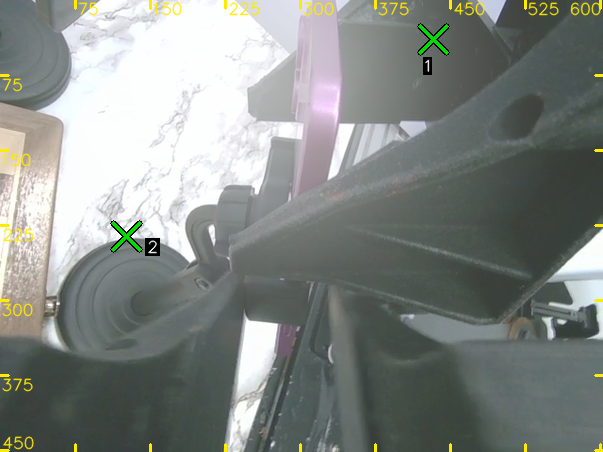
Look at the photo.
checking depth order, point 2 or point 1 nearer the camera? point 1
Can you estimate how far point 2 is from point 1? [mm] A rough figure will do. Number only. 279
